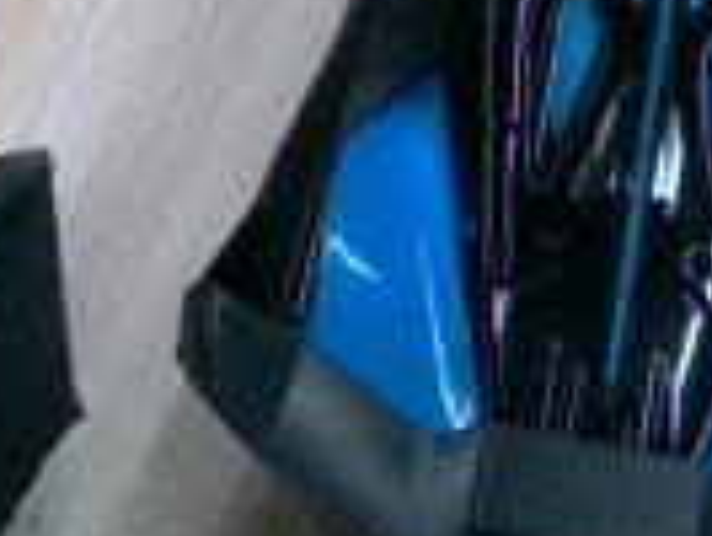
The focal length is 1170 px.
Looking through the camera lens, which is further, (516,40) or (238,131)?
(238,131)

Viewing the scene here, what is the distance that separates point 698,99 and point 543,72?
0.039ft

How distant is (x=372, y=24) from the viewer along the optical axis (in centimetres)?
9.3

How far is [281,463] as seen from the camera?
91 mm

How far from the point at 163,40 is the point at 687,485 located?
88 millimetres

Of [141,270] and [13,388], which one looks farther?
[141,270]

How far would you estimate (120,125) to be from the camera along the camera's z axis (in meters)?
0.141

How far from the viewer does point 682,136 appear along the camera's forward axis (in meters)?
0.084

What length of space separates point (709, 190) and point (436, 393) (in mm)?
26

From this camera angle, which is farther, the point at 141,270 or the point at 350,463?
the point at 141,270

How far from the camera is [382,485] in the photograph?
90 millimetres

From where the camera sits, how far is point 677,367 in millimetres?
90

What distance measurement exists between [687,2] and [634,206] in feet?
0.057

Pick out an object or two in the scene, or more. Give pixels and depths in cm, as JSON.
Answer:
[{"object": "car", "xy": [661, 24], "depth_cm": 8.7}]

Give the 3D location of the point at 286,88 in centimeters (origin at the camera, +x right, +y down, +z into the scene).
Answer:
(-0.8, -2.2, 14.1)

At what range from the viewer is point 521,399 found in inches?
3.64

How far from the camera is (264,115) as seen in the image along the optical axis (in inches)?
5.51

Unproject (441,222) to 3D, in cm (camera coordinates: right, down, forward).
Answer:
(0.6, -0.3, 8.6)
